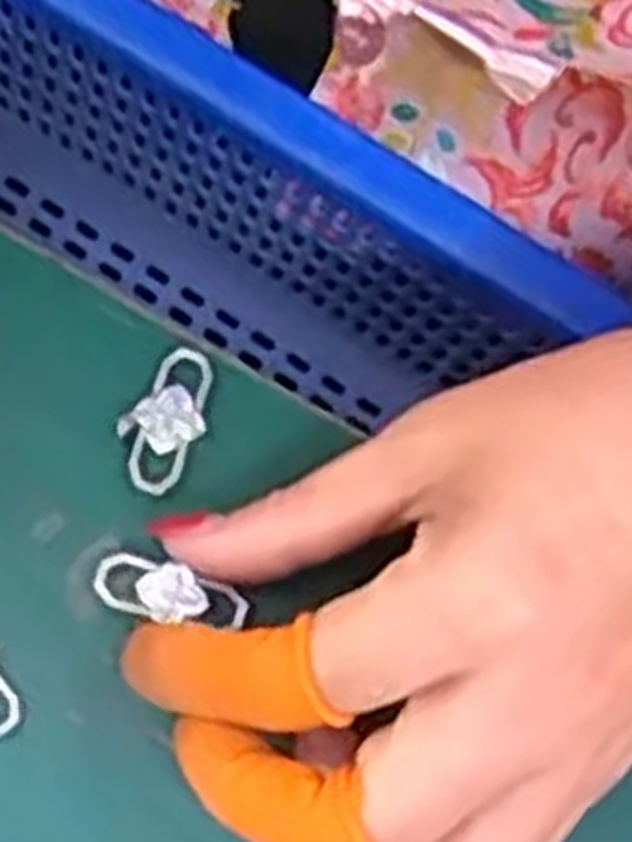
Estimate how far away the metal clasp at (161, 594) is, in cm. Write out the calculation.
Opposite edges: (93, 574), (249, 612)
Actual size ~ 3.3 cm
Size in pixels = sqrt((249 - 93)**2 + (612 - 574)**2) = 161 px
Focal length ~ 1470 px
Distance from the camera = focal length * actual size / size in pixels = 1470 * 3.3 / 161 = 30.1 cm
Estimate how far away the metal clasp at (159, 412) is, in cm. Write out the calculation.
Opposite edges: (203, 353), (131, 484)
Actual size ~ 3.2 cm
Size in pixels = sqrt((203 - 131)**2 + (484 - 353)**2) = 149 px
Distance from the camera = focal length * actual size / size in pixels = 1470 * 3.2 / 149 = 31.6 cm
